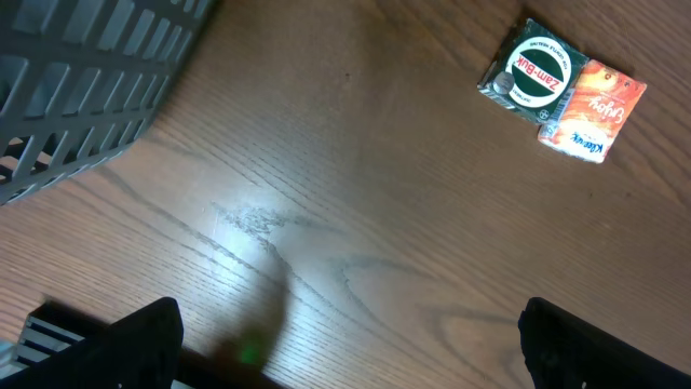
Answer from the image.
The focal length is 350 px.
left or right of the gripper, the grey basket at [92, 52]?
From what I can see, left.
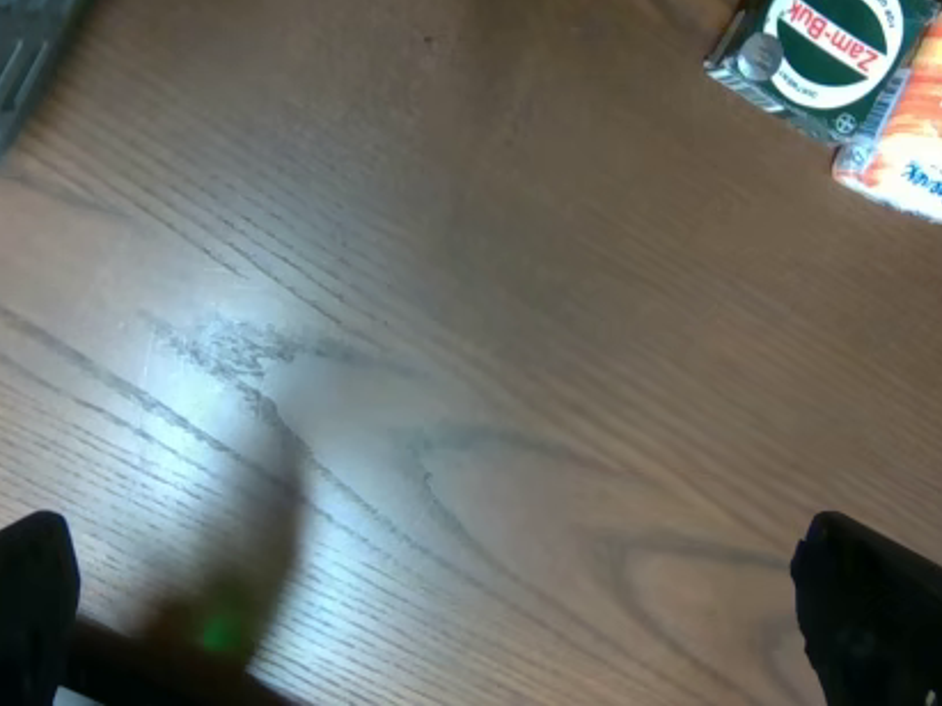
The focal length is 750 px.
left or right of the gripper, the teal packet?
From what I can see, right.
